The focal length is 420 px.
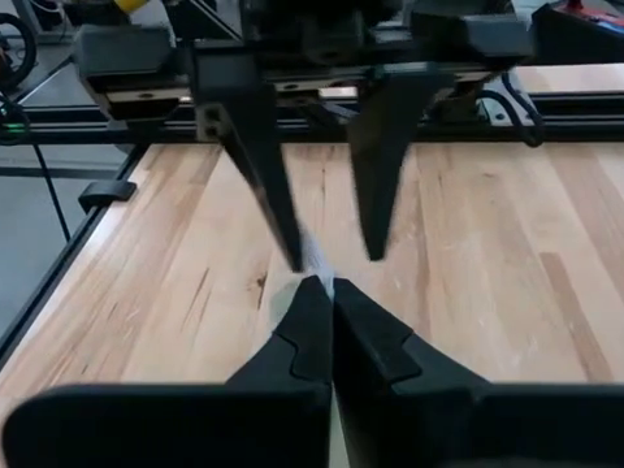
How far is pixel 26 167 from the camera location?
186.7 centimetres

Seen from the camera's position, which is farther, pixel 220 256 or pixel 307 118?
pixel 307 118

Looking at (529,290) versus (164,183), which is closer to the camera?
(529,290)

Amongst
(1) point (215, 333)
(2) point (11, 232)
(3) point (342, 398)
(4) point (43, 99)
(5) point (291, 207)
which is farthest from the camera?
(4) point (43, 99)

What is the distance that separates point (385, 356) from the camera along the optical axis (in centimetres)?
6.7

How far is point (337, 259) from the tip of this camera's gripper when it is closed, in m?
0.251

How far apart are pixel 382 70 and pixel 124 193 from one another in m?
0.345

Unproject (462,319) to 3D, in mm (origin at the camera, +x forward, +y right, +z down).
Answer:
(310, 107, 61)

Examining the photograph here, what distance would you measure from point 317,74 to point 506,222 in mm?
271

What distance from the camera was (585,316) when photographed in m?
0.307

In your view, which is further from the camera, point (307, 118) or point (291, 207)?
point (307, 118)

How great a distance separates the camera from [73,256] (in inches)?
14.80

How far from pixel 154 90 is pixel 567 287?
317mm

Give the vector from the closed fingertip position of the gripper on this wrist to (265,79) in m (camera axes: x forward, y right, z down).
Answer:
(0.054, -0.022, -0.079)

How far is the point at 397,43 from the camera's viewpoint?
17.3 cm

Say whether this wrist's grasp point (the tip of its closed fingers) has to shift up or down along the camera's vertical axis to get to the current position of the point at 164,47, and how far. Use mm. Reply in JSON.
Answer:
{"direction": "up", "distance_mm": 82}

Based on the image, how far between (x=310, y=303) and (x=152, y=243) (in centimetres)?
33.0

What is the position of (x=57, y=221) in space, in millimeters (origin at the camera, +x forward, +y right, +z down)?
(1579, -996, -48)

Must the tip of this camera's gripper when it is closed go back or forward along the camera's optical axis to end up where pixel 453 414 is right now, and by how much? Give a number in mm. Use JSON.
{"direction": "back", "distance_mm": 66}

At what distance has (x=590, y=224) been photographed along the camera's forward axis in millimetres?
372

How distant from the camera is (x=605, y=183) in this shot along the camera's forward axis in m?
0.409

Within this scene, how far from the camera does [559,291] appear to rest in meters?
0.324

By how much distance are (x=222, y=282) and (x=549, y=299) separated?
0.817 ft

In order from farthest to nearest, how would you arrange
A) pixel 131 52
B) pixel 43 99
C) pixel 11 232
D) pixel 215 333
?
pixel 43 99 > pixel 11 232 > pixel 215 333 > pixel 131 52

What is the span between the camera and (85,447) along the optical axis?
3.4 cm

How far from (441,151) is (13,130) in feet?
1.767

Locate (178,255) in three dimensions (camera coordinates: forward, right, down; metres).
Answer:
(0.370, -0.120, 0.019)
